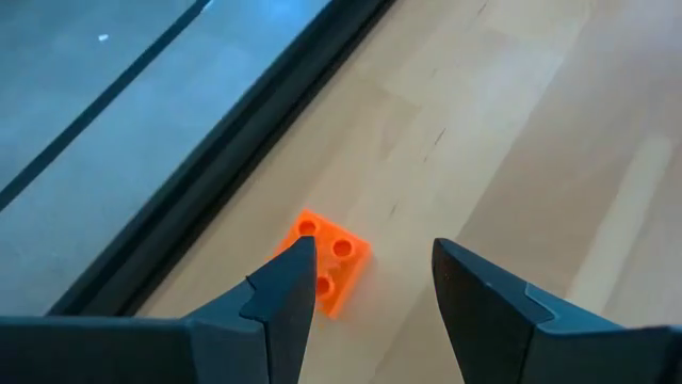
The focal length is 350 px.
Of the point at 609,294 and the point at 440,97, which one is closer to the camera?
the point at 609,294

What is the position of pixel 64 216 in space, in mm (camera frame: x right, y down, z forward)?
(-885, 65, 1080)

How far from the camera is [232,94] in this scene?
1.202m

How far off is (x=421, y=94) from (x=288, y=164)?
0.256 feet

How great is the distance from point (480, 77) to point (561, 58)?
43 mm

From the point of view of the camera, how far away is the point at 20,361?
36mm

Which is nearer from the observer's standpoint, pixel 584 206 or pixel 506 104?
pixel 584 206

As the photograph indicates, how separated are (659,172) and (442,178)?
0.092 metres

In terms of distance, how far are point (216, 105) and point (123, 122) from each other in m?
0.343

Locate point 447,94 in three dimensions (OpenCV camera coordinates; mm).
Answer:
(53, -52, 177)

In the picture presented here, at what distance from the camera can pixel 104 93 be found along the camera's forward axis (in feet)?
4.100

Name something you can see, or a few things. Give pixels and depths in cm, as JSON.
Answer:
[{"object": "small orange-red block", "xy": [333, 256], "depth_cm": 13.4}]

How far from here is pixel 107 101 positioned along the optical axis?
1245 mm

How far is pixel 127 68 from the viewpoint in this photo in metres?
1.293

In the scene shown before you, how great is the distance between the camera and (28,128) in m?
1.234

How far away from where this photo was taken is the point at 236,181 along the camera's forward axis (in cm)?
16.8

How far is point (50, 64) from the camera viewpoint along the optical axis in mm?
1354

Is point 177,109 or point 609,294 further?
point 177,109
